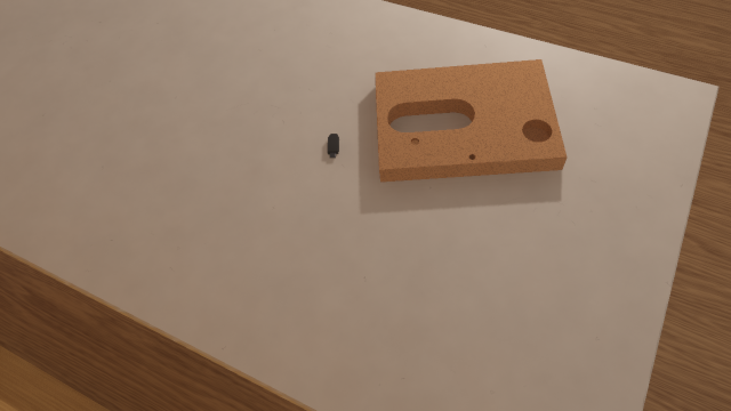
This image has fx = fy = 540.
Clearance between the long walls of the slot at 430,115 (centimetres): 4.7 centimetres
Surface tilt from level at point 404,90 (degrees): 0 degrees
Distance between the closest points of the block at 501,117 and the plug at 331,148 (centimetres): 4.9 centimetres
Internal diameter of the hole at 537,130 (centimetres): 3.4 centimetres
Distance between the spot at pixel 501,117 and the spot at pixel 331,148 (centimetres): 20.6 centimetres
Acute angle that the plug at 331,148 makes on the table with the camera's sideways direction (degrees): 89 degrees
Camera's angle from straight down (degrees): 31 degrees
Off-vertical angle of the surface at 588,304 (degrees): 90 degrees
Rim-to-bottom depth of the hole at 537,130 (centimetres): 1.5 centimetres
